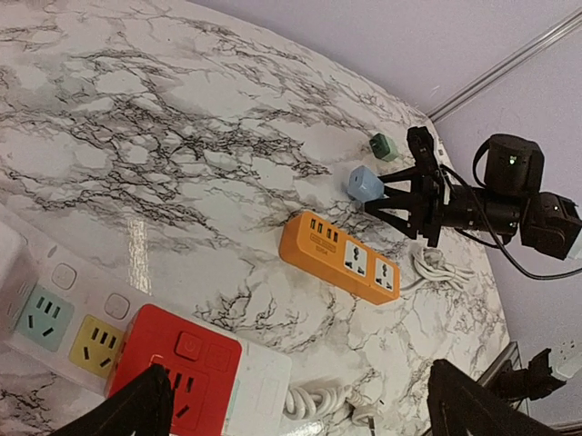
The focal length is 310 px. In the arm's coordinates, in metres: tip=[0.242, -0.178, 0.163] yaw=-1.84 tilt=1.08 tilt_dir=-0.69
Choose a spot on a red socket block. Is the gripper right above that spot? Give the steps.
Red socket block: pixel (173, 363)
Where the gripper would land: (220, 380)
Error right in the picture ≈ -0.025 m
Error up in the picture ≈ 0.005 m
Picture right, in the arm's axes = (cos(yaw), sin(yaw)) = (cos(-1.84), sin(-1.84)) = (-0.266, -0.964)
Picture up, in the arm's axes = (-sin(yaw), cos(yaw)) = (0.964, -0.266)
Move = error right · picture right + error up · picture up = -0.025 · (-0.266, -0.964) + 0.005 · (0.964, -0.266) = (0.011, 0.023) m
New position = tip + move = (0.242, -0.178) + (0.011, 0.023) = (0.253, -0.155) m
Length of the move = √(0.011² + 0.023²) = 0.025 m
Lined up (within 0.02 m)? 0.025 ≥ 0.02, so no
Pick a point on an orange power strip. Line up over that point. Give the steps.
Orange power strip: pixel (338, 257)
Where the gripper would land: (220, 380)
Error right in the picture ≈ 0.145 m
Error up in the picture ≈ 0.124 m
Picture right, in the arm's axes = (cos(yaw), sin(yaw)) = (cos(-1.84), sin(-1.84)) = (-0.266, -0.964)
Picture up, in the arm's axes = (-sin(yaw), cos(yaw)) = (0.964, -0.266)
Move = error right · picture right + error up · picture up = 0.145 · (-0.266, -0.964) + 0.124 · (0.964, -0.266) = (0.081, -0.173) m
New position = tip + move = (0.242, -0.178) + (0.081, -0.173) = (0.323, -0.351) m
Length of the move = √(0.081² + (-0.173)²) = 0.191 m
Lined up already (within 0.02 m)? 0.191 ≥ 0.02, so no
